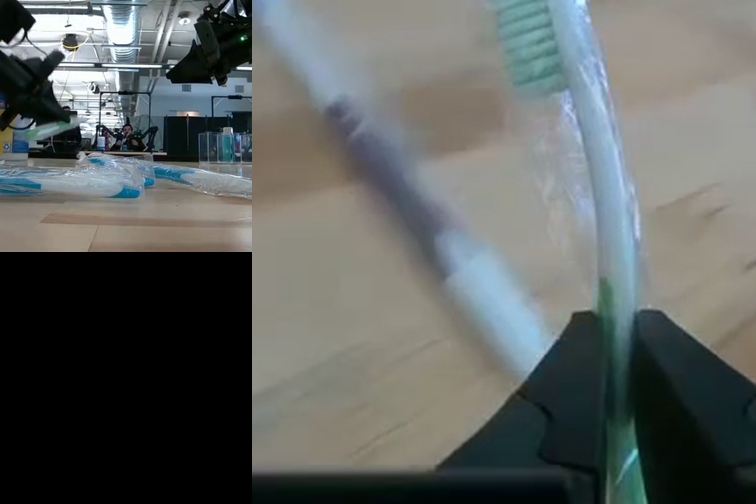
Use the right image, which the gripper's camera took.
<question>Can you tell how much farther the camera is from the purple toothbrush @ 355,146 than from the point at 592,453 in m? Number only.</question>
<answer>0.131</answer>
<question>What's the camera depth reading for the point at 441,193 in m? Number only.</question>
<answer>0.199</answer>
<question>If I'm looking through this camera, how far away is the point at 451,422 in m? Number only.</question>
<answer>0.171</answer>
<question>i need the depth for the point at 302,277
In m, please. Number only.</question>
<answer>0.169</answer>
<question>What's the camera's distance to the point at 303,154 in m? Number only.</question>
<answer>0.184</answer>
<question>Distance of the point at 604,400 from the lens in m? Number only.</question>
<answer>0.074</answer>
